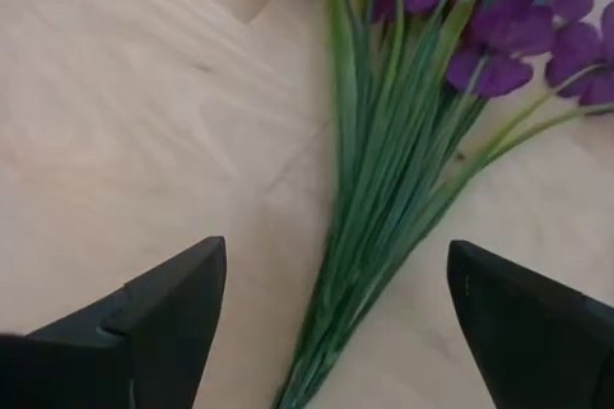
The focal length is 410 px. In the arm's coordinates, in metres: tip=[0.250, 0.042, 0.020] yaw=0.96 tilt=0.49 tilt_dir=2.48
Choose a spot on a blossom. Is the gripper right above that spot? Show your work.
Blossom: at (584, 50)
Where the gripper would land: (331, 249)
Gap right in the picture ≈ 0.100 m
Gap up in the picture ≈ 0.076 m
Picture right, in the arm's axes = (cos(yaw), sin(yaw)) = (cos(0.96), sin(0.96)) = (0.574, 0.819)
Picture up, in the arm's axes = (-sin(yaw), cos(yaw)) = (-0.819, 0.574)
Move = gap right × picture right + gap up × picture up = 0.100 × (0.574, 0.819) + 0.076 × (-0.819, 0.574) = (-0.005, 0.126) m
New position = tip + move = (0.250, 0.042) + (-0.005, 0.126) = (0.245, 0.168) m
Distance to move = √((-0.005)² + 0.126²) = 0.126 m
Lined up (within 0.02 m)? 0.126 ≥ 0.02, so no
